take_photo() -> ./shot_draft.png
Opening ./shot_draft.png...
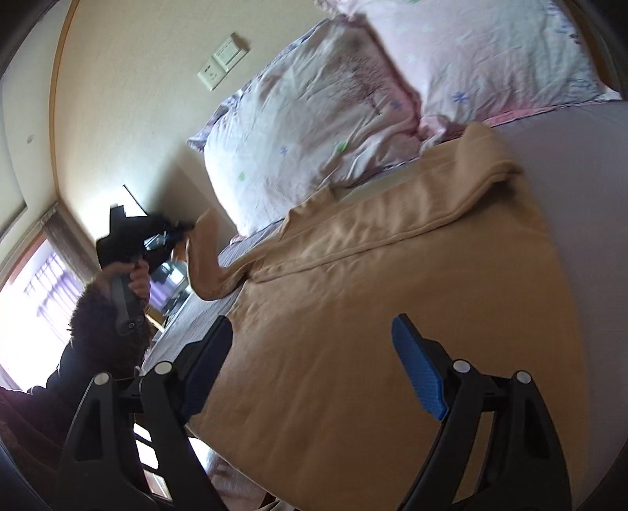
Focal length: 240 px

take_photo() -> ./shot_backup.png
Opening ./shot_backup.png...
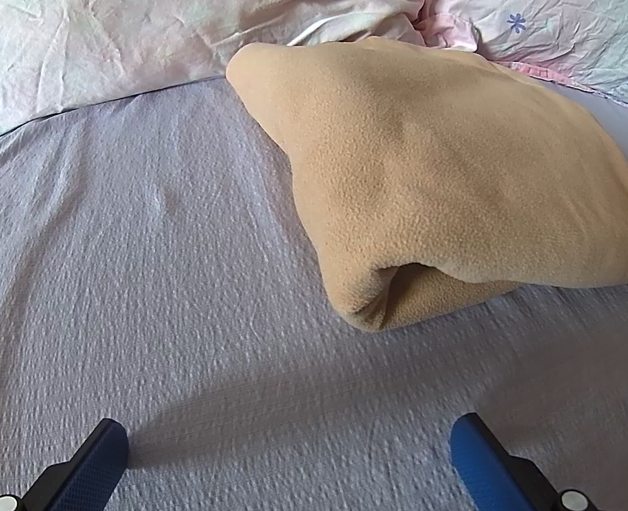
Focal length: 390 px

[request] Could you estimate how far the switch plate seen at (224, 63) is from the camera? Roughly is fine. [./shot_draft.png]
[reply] 0.48 m
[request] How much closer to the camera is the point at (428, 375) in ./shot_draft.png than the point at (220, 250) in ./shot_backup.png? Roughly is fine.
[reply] 0.09 m
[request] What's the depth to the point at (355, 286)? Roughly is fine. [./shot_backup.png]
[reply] 0.12 m
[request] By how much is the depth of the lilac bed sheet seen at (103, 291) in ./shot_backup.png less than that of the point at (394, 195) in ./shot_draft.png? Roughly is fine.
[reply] 0.12 m
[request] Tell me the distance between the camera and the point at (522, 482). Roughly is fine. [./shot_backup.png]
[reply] 0.07 m
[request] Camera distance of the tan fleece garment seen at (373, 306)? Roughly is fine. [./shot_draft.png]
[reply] 0.17 m
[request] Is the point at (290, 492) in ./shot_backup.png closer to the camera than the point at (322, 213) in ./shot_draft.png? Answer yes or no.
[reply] yes
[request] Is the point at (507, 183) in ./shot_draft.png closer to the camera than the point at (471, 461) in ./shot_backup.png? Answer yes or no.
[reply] no
